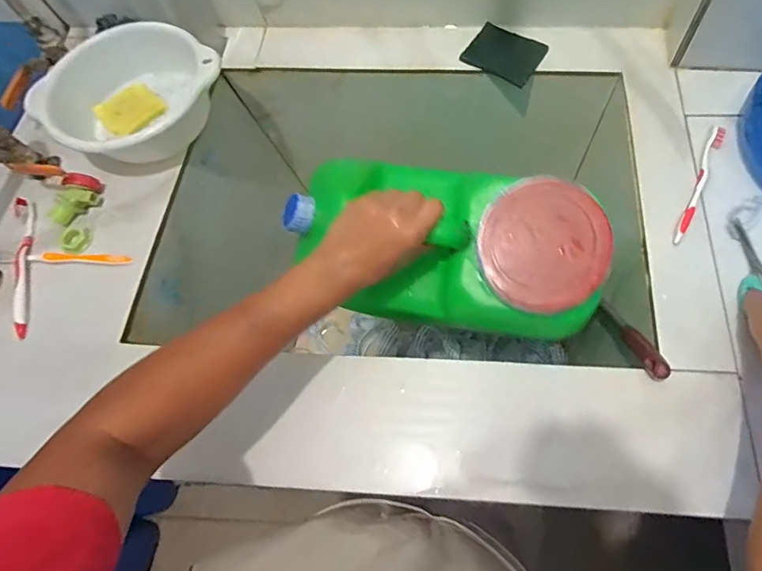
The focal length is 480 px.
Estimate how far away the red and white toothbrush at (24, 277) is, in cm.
58.1
